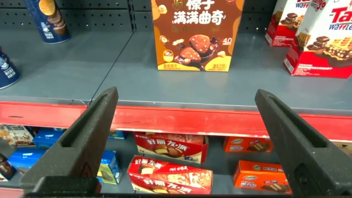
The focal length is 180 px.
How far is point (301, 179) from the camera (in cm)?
8.0
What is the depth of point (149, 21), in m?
0.503
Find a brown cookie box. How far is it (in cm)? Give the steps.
Position in the image: (198, 33)
Edge pixels: (154, 35), (236, 35)
Size in the image = 236 − 154 = 82 px
Actual size ≈ 13.6 cm
Depth = focal length × actual size ÷ size in the image = 180 × 13.6 ÷ 82 = 29.9 cm
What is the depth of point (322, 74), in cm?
32.3
